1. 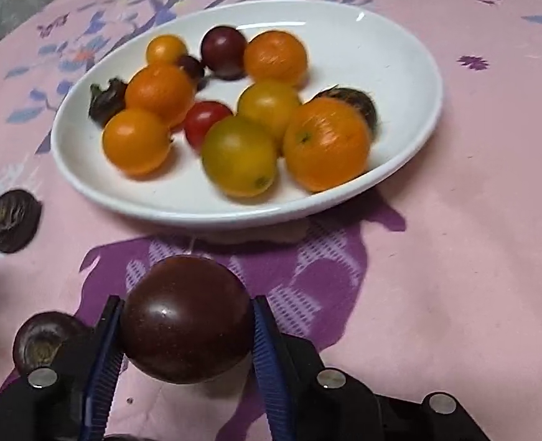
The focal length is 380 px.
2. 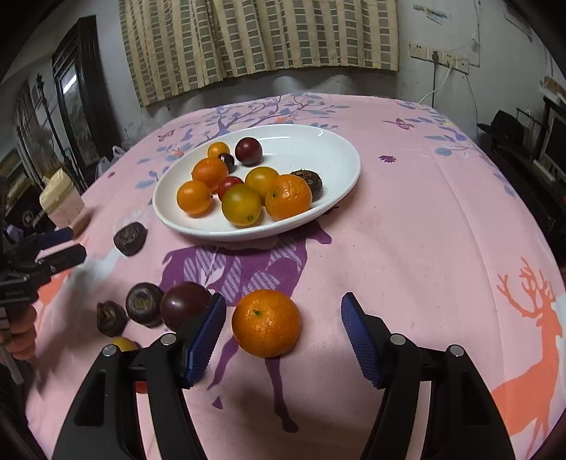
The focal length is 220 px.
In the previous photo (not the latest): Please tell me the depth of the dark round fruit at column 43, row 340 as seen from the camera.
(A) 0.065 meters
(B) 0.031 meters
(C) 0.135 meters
C
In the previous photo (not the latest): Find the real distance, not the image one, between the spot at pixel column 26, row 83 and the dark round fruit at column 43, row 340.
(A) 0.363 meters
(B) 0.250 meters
A
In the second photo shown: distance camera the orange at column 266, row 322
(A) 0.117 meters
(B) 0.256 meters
A
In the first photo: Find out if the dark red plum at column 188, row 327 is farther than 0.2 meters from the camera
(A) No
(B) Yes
A
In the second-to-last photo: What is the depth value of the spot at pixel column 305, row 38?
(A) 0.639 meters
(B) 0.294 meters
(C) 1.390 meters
B
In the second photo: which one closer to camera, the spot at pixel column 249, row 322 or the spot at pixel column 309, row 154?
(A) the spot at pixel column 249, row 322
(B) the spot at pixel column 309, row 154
A
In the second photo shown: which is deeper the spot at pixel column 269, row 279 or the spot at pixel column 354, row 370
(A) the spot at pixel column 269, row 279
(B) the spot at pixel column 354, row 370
A
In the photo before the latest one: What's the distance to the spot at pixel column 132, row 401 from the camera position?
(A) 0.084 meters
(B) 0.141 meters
B
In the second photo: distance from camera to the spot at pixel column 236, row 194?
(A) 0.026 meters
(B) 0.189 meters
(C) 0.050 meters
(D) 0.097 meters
B
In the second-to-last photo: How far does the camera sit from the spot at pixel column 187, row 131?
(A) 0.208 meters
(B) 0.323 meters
A
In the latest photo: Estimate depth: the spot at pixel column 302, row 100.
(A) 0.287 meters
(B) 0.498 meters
B
